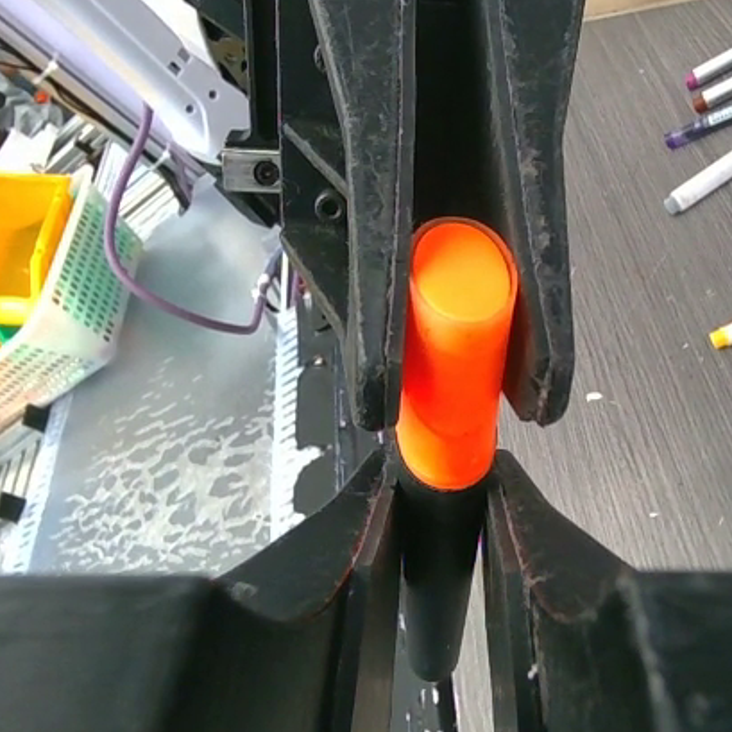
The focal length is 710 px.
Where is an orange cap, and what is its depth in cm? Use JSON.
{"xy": [466, 281], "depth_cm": 9.3}
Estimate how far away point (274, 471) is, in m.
0.529
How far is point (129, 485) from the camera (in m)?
0.641
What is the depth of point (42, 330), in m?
0.706
